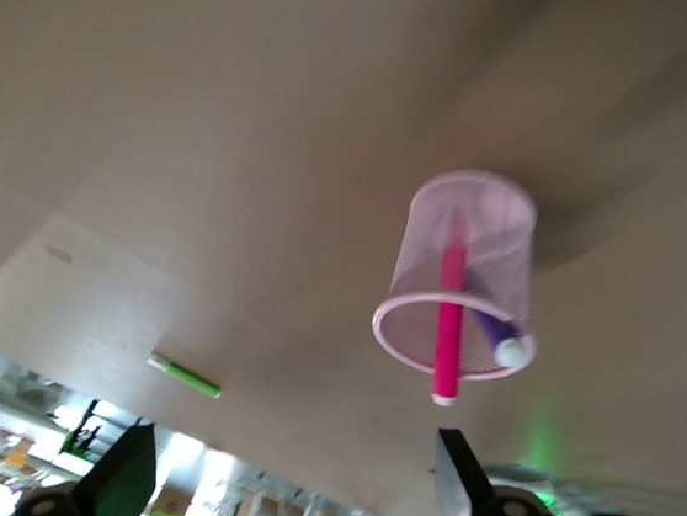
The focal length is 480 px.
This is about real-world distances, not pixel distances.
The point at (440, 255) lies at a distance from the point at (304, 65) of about 131 millimetres.
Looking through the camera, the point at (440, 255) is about 266 millimetres away.
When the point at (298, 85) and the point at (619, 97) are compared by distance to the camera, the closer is the point at (619, 97).
